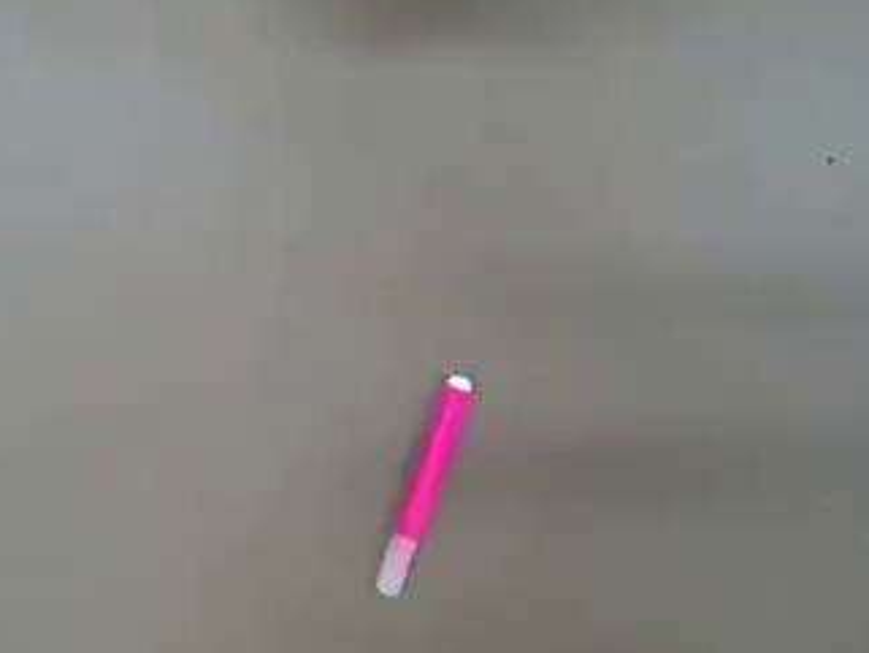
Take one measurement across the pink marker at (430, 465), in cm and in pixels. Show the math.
Actual size ≈ 13.4 cm
Endpoints: (387, 593), (462, 375)
Size in pixels = √((462 - 387)² + (593 - 375)²) = 231 px
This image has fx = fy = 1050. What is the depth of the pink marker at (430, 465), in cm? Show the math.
Depth = focal length × actual size / size in pixels = 1050 × 13.4 / 231 = 60.9 cm
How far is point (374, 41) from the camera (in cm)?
55.9
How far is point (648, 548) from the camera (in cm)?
61.5
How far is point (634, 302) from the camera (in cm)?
58.7
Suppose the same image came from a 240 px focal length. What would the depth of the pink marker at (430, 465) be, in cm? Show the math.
Depth = focal length × actual size / size in pixels = 240 × 13.4 / 231 = 13.9 cm
